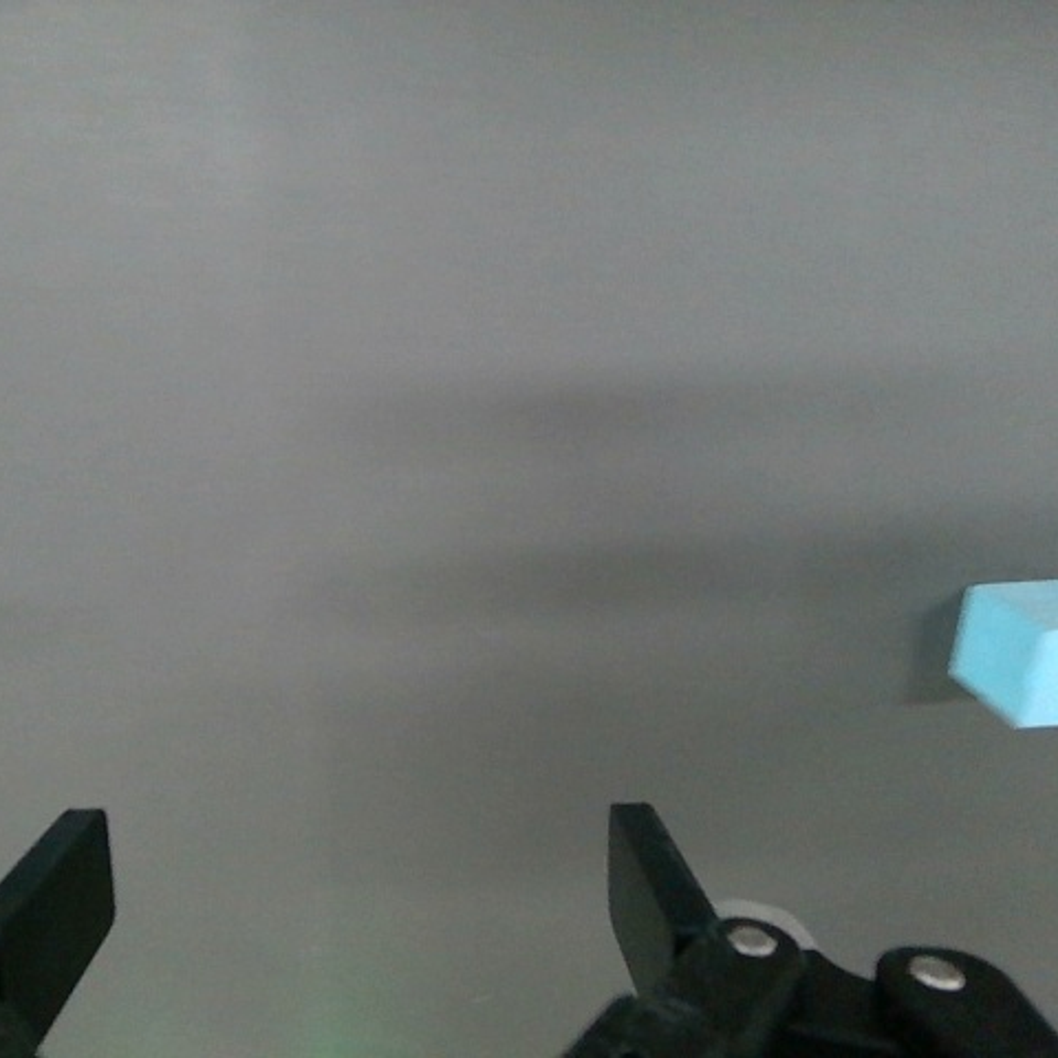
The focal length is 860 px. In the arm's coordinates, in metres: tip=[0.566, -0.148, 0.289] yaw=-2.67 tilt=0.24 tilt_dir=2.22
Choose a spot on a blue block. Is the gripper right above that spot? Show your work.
Blue block: pixel (1034, 651)
Spot straight below the gripper: (372, 480)
Gap right in the image: about 0.341 m
Gap up in the image: about -0.089 m
Image right, in the arm's axes = (cos(yaw), sin(yaw)) = (cos(-2.67), sin(-2.67)) = (-0.891, -0.454)
Image up, in the arm's axes = (-sin(yaw), cos(yaw)) = (0.454, -0.891)
Move = gap right * image right + gap up * image up = 0.341 * (-0.891, -0.454) + (-0.089) * (0.454, -0.891) = (-0.344, -0.076) m
Goal = tip + move = (0.566, -0.148) + (-0.344, -0.076) = (0.222, -0.224) m
Length of the move = sqrt((-0.344)^2 + (-0.076)^2) = 0.352 m
Lined up (within 0.02 m)? 0.352 >= 0.02, so no
